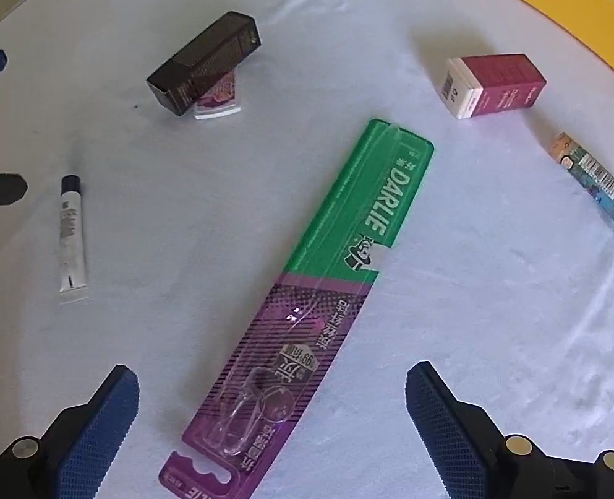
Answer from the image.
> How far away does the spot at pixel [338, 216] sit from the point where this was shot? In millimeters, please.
approx. 181 millimeters
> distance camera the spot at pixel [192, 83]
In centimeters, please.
approx. 20.0 centimeters
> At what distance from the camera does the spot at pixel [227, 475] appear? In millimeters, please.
approx. 142 millimeters
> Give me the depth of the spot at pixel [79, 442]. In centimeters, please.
approx. 6.3 centimeters
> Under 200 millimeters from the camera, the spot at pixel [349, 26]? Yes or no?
no
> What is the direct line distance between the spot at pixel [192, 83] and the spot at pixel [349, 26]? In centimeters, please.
approx. 12.5 centimeters
